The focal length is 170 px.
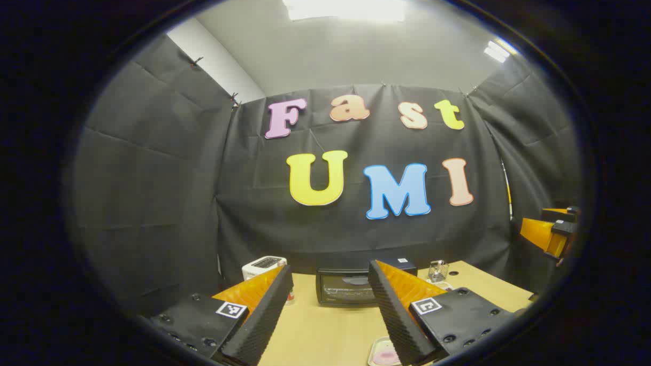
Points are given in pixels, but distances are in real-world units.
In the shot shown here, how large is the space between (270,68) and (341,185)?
2.811 meters

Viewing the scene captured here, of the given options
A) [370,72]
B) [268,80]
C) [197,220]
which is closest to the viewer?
[197,220]

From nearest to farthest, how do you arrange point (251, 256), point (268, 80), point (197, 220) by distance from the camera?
point (197, 220), point (251, 256), point (268, 80)

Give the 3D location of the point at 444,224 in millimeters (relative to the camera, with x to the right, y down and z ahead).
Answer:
(662, 251, 756)

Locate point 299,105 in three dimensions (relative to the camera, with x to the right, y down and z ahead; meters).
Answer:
(-0.196, -0.668, 1.166)

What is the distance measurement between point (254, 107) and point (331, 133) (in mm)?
778

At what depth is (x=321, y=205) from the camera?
910mm

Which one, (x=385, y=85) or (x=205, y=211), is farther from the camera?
(x=385, y=85)

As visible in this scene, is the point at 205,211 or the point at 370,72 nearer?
the point at 205,211

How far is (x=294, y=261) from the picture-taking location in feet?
2.835

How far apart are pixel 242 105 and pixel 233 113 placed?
0.415ft

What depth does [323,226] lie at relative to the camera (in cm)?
88.3

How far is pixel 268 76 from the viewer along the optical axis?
2.392m

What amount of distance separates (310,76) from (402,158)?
2.545 m

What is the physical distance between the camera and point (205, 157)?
91.5 cm

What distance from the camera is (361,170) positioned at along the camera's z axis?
3.045 feet

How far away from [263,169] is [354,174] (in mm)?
559

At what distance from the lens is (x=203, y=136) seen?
2.989 ft

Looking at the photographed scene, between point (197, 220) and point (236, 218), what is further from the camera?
point (236, 218)

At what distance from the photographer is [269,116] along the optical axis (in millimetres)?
1182

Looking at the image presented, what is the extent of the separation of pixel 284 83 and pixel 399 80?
2.013 m

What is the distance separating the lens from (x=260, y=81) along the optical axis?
2.489 m

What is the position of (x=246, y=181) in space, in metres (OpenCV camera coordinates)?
(-0.500, -0.015, 1.001)
